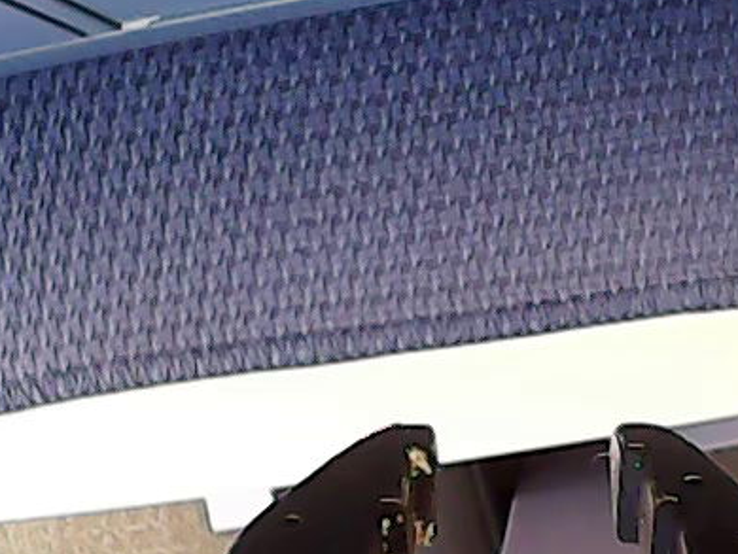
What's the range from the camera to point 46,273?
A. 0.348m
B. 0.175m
A
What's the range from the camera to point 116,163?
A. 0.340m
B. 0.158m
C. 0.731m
A
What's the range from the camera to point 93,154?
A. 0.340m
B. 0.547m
A
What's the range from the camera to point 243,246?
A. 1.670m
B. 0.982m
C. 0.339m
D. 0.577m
C
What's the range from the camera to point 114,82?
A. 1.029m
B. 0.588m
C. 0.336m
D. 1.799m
C
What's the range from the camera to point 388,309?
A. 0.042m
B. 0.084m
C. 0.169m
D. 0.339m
D
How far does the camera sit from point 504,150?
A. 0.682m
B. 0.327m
B
